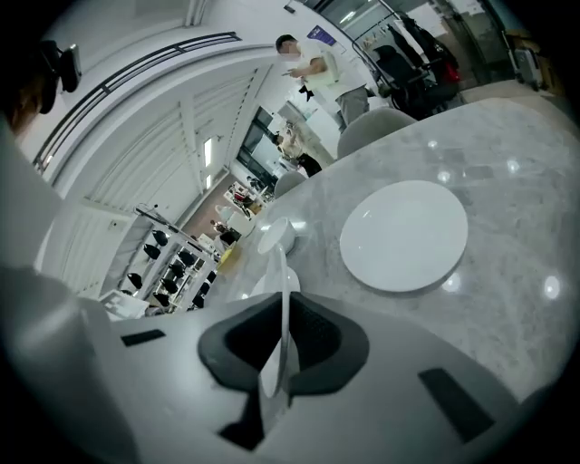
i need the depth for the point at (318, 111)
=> 205.8 centimetres
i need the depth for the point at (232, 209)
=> 65.9 centimetres
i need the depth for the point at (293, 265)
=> 26.1 centimetres
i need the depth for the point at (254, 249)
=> 49.3 centimetres
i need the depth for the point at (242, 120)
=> 347.0 centimetres
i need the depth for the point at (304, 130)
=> 255.7 centimetres
